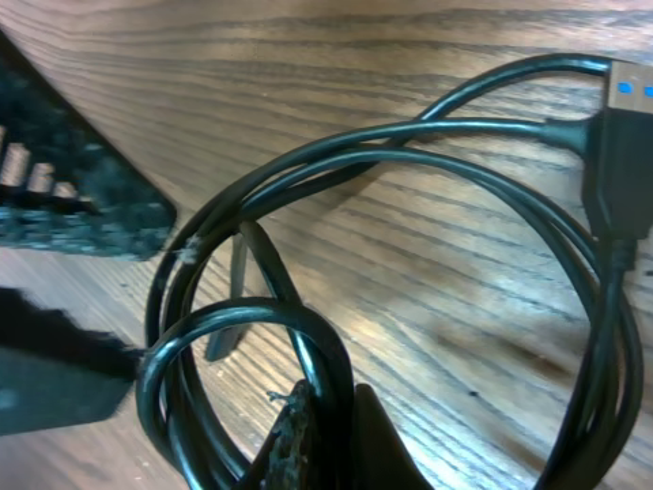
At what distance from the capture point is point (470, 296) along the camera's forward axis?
0.14 m

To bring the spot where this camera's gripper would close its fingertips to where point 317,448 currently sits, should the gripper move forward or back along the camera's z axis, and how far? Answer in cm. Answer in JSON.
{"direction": "back", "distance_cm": 2.7}

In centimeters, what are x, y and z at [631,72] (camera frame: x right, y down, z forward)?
(7.1, -4.0, 9.8)

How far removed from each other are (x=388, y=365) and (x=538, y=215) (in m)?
0.07

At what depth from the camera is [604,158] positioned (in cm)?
9.6

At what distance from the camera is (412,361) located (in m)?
0.15

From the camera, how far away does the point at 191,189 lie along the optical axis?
0.21m

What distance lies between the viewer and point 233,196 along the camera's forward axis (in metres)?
0.13

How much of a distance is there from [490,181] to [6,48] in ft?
0.38

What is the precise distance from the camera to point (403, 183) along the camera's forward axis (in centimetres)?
14.8

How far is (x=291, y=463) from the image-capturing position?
0.06m

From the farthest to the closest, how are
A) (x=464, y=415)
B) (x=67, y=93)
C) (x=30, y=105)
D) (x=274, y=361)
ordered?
(x=67, y=93), (x=274, y=361), (x=464, y=415), (x=30, y=105)

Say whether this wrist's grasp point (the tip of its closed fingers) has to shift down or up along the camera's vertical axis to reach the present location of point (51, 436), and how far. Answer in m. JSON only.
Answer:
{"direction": "down", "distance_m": 0.086}

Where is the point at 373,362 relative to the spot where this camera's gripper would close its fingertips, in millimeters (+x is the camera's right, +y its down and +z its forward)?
(12, 7, 59)

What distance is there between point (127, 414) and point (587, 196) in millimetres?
237

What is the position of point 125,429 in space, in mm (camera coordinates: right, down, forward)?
(-106, 98, 238)

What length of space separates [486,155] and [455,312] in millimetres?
49

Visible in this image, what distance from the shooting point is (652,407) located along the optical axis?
0.355 feet

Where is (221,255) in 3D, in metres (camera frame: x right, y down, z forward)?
(-0.046, 0.004, 0.197)

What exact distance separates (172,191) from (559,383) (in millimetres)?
182

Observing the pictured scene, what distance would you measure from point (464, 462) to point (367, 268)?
0.226 feet

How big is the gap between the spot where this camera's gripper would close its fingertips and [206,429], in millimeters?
32

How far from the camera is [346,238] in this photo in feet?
0.53

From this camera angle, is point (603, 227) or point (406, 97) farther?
point (406, 97)

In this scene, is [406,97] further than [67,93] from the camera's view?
No

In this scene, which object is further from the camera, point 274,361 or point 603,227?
point 274,361

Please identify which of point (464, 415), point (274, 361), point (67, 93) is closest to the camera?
point (464, 415)
